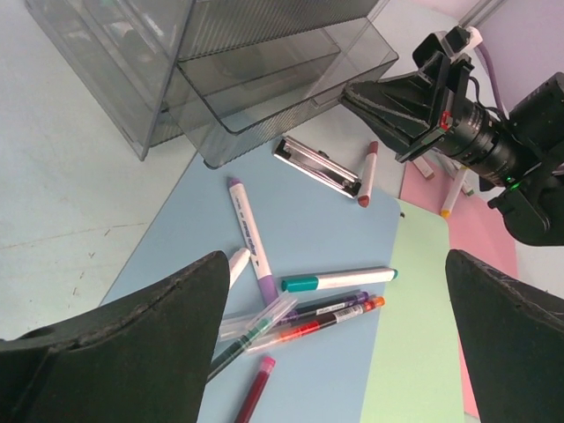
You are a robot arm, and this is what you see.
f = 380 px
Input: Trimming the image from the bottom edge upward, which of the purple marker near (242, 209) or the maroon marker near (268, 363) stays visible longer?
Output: the purple marker
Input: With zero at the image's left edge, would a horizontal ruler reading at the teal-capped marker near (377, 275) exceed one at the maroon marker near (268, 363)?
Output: yes
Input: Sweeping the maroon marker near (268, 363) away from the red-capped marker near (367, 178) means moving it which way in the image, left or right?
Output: left
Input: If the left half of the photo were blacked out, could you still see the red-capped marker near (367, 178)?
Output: yes
